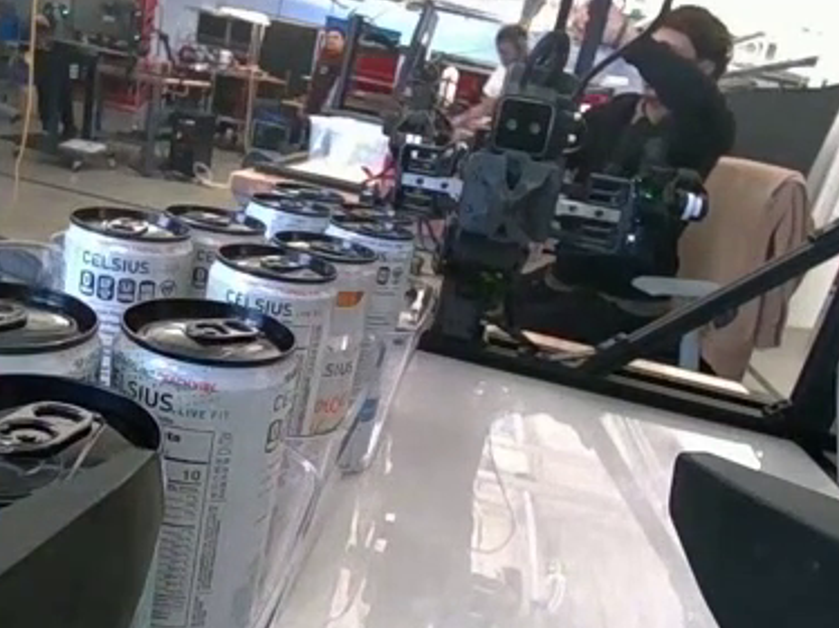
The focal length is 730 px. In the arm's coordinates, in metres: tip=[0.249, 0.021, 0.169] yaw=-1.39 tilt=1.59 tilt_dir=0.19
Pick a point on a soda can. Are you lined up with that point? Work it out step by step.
Soda can: pixel (205, 366)
Spot straight below the gripper: below the picture
Error right in the picture ≈ -0.052 m
Error up in the picture ≈ 0.098 m
Picture right, in the arm's axes = (cos(yaw), sin(yaw)) = (cos(-1.39), sin(-1.39)) = (0.180, -0.984)
Picture up, in the arm's axes = (-sin(yaw), cos(yaw)) = (0.984, 0.180)
Move = error right × picture right + error up × picture up = -0.052 × (0.180, -0.984) + 0.098 × (0.984, 0.180) = (0.087, 0.069) m
Goal = tip + move = (0.249, 0.021) + (0.087, 0.069) = (0.336, 0.090) m
Length of the move = √(0.087² + 0.069²) = 0.111 m
Lined up (within 0.02 m)? 0.111 ≥ 0.02, so no
